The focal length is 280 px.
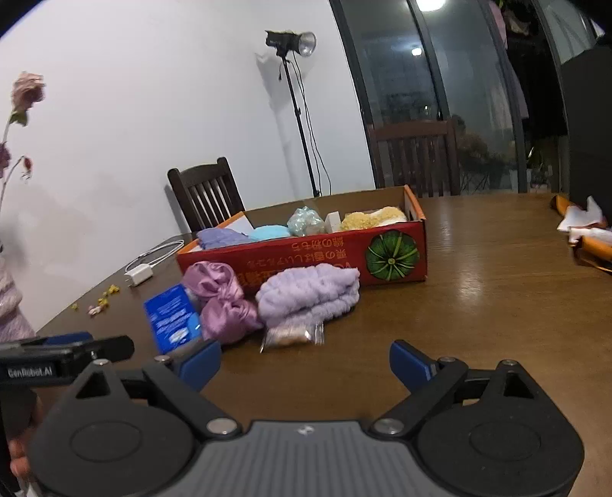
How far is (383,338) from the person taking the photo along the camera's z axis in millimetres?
235

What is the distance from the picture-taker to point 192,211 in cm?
93.8

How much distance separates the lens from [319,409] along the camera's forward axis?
0.602 feet

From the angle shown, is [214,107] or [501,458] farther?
[214,107]

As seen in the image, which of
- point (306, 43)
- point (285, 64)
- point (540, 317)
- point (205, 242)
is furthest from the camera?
point (285, 64)

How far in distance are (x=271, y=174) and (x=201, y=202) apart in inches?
33.44

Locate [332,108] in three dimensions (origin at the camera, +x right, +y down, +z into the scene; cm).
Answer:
(17.9, -115.5, 170.4)

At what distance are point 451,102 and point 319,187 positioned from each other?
1184 mm

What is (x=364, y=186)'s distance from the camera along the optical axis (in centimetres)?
192.6

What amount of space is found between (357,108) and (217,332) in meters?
1.904

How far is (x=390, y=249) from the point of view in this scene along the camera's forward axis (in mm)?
290

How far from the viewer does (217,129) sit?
1204mm

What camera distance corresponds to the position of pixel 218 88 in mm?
1193

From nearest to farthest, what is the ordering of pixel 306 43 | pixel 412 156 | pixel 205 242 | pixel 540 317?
pixel 540 317 < pixel 205 242 < pixel 412 156 < pixel 306 43

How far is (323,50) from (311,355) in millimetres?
2070

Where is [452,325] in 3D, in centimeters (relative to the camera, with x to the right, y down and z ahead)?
(12.8, 4.4, 22.4)

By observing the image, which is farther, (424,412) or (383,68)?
(383,68)

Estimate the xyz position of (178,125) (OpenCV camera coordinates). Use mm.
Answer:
(-522, -615, 955)

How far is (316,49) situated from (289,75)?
29.8cm

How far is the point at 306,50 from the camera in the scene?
1.353m

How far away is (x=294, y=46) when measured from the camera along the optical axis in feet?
4.304

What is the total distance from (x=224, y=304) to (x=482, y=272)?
0.931 feet
